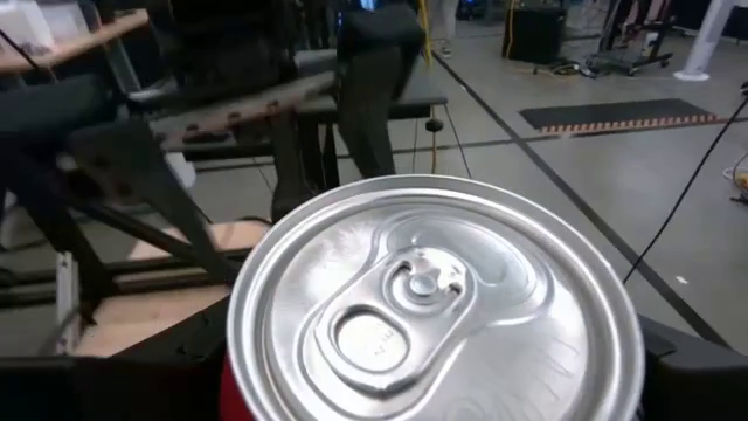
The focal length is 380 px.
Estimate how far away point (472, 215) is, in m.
0.08
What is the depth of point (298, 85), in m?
0.19
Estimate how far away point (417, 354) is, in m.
0.06
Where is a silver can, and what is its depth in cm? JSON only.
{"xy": [429, 308], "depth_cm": 6.8}
